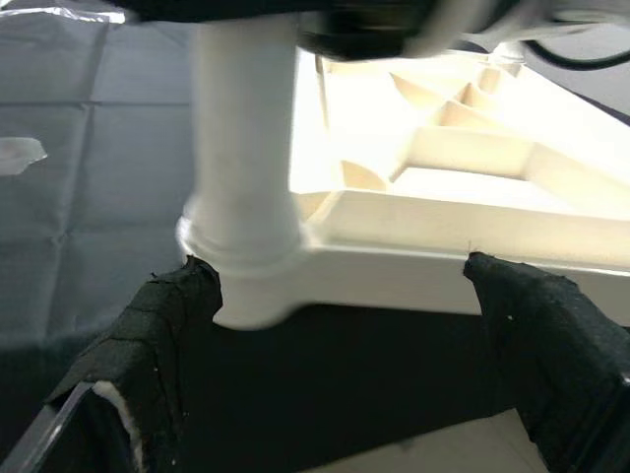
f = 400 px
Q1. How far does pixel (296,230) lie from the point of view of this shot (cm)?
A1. It's 17.6 centimetres away.

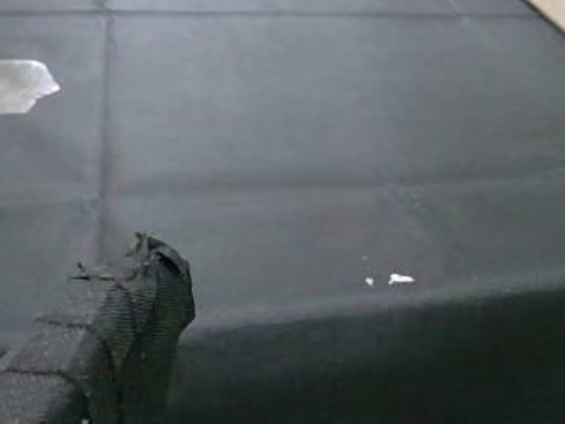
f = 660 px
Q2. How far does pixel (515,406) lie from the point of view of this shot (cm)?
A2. It's 23.0 centimetres away.

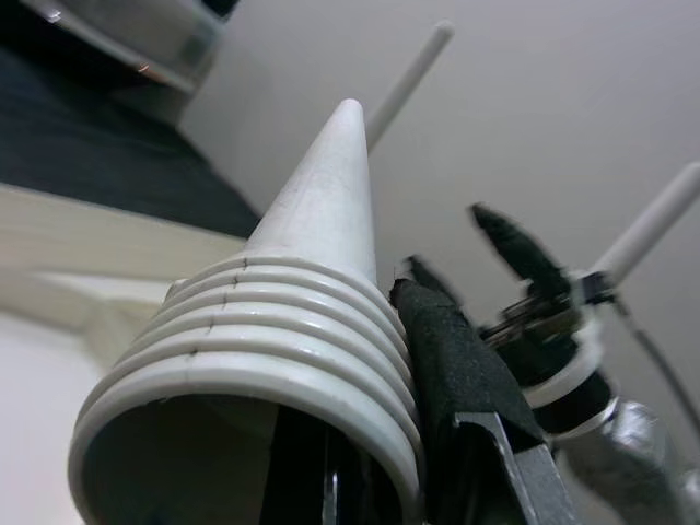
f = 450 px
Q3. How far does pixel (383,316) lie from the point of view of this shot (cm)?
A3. It's 6.8 centimetres away.

